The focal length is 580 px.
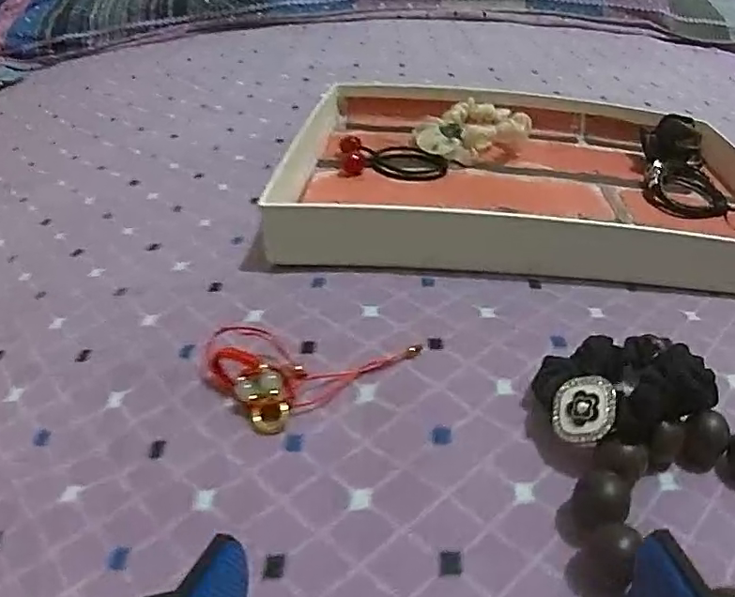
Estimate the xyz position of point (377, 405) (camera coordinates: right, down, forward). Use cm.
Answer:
(0.4, 3.9, 20.8)

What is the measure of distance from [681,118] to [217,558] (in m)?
0.44

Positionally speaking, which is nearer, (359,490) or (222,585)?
(222,585)

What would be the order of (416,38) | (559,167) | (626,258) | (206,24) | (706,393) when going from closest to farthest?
(706,393) < (626,258) < (559,167) < (416,38) < (206,24)

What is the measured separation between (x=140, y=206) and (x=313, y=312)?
0.18 meters

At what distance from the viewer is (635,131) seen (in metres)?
0.45

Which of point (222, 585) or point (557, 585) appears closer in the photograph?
point (222, 585)

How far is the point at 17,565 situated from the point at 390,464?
13.4cm

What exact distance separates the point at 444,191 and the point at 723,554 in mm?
267

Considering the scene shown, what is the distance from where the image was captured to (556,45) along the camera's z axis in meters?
0.82

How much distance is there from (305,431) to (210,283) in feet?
0.38

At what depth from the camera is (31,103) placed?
2.296ft

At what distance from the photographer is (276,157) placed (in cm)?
41.4

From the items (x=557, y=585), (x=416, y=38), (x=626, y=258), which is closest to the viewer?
(x=557, y=585)

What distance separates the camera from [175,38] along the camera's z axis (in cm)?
98.5

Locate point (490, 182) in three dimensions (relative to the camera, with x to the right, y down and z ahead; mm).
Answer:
(79, -77, 369)

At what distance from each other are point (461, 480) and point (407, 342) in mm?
73

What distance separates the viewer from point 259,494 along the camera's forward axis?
177 mm

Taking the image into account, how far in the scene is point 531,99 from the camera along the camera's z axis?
0.45 m

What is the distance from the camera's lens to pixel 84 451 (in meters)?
0.19

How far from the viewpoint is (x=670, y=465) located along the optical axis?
176mm

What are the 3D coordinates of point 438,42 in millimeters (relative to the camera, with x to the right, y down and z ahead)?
(95, -382, 796)

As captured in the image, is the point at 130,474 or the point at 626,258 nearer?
the point at 130,474
